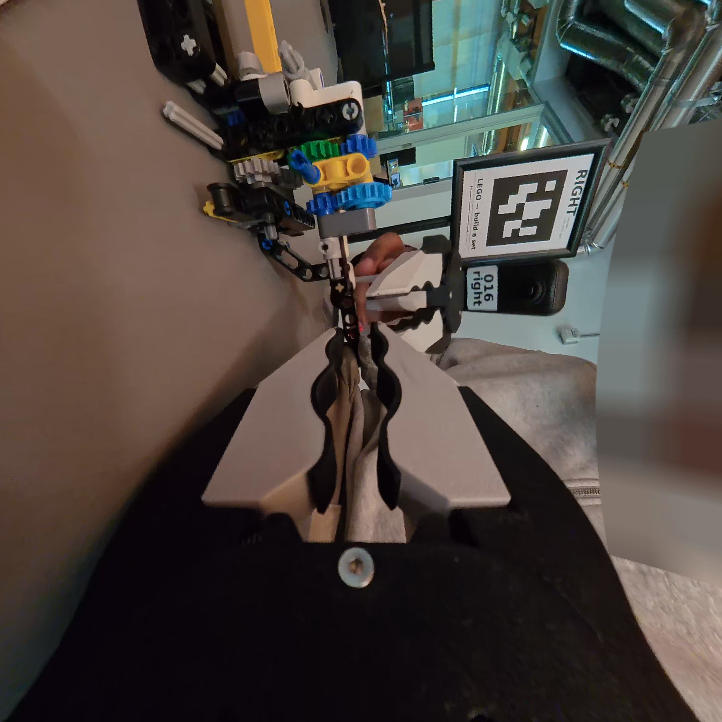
Input: Is it the case that the spot at pixel (452,298) is closer to the camera than the spot at pixel (569,176)? Write 1 for yes and 0 for no.
Output: 1
Input: How far away from the viewer does the spot at pixel (390,17) sit?
Output: 167.9 centimeters
Input: What is the depth value of the spot at pixel (613,95)?
Output: 271.8 centimeters
Input: How far is the spot at pixel (148,40) from where the picture was taken?
Output: 8.4 centimeters
Input: what is distance of the spot at pixel (574,282) to the camera
Output: 276.1 centimeters
